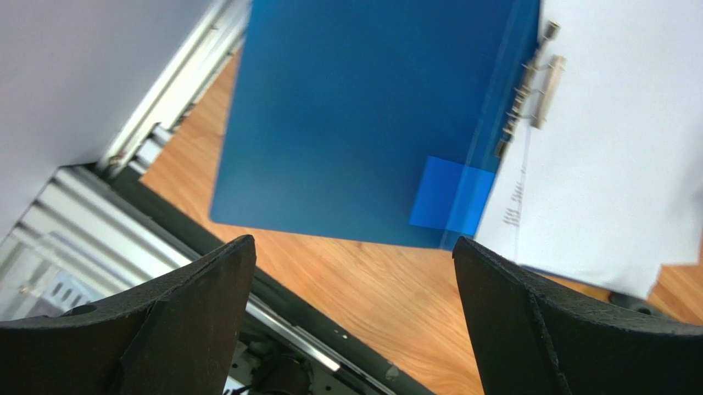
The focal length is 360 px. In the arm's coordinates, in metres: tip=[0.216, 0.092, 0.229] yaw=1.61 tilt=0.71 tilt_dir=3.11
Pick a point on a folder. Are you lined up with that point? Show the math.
Folder: at (381, 89)
Spot straight below the gripper: (344, 183)
Gap right in the picture ≈ 0.037 m
Gap up in the picture ≈ 0.094 m
Picture right, in the arm's axes = (cos(yaw), sin(yaw)) = (cos(1.61), sin(1.61)) = (-0.039, 0.999)
Picture up, in the arm's axes = (-sin(yaw), cos(yaw)) = (-0.999, -0.039)
Move = gap right * picture right + gap up * picture up = 0.037 * (-0.039, 0.999) + 0.094 * (-0.999, -0.039) = (-0.095, 0.033) m
Target = tip + move = (0.216, 0.092) + (-0.095, 0.033) = (0.121, 0.125) m
Distance to move = sqrt((-0.095)^2 + 0.033^2) = 0.101 m
Lined up (within 0.02 m)? 0.101 >= 0.02, so no
